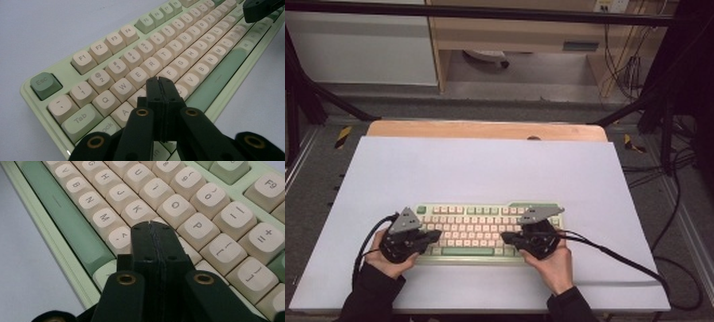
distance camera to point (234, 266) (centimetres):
12.4
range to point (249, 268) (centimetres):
12.0
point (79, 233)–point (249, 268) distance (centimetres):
9.8
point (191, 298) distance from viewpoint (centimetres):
6.5
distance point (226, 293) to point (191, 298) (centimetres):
0.9
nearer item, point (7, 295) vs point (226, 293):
point (226, 293)
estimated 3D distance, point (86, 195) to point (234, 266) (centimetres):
10.2
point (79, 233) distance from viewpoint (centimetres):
14.6
